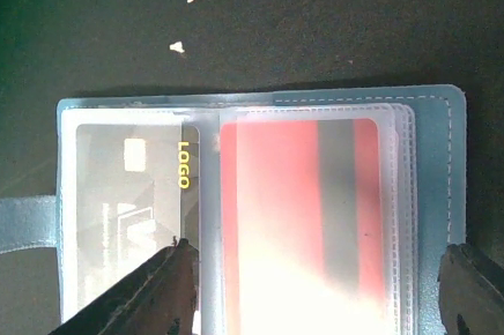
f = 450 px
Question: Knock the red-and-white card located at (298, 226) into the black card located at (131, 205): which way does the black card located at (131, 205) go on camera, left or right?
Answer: left

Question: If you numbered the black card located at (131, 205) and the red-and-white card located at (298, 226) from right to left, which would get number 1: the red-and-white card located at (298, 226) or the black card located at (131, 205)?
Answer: the red-and-white card

